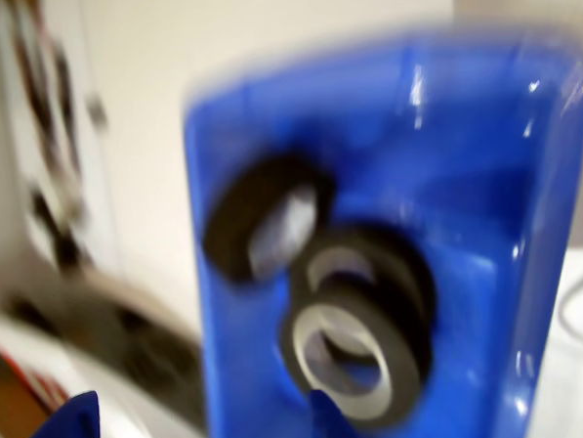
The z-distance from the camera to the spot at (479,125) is 12.6 cm.
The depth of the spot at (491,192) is 12.9 cm.
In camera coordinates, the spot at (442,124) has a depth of 13.4 cm.
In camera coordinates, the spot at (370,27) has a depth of 14.6 cm.
